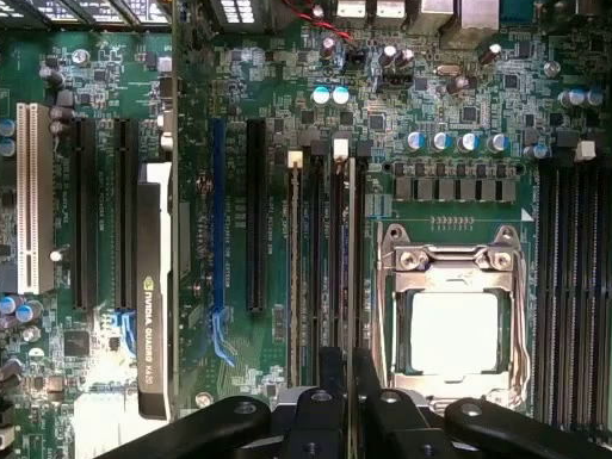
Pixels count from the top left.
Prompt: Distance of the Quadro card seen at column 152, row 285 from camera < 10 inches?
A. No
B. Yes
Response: B. Yes

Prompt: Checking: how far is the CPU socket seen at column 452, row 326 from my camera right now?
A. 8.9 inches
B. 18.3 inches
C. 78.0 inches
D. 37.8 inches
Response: A. 8.9 inches

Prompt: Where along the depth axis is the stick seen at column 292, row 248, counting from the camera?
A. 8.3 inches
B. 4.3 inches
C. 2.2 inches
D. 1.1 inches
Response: A. 8.3 inches

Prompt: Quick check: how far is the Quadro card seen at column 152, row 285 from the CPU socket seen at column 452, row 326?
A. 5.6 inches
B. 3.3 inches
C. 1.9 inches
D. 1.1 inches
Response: A. 5.6 inches

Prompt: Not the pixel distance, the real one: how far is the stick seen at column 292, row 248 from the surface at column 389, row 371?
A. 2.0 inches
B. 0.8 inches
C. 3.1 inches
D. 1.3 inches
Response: C. 3.1 inches

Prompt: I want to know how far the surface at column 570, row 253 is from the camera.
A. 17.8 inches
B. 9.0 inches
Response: B. 9.0 inches

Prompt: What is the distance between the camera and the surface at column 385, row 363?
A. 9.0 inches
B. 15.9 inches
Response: A. 9.0 inches

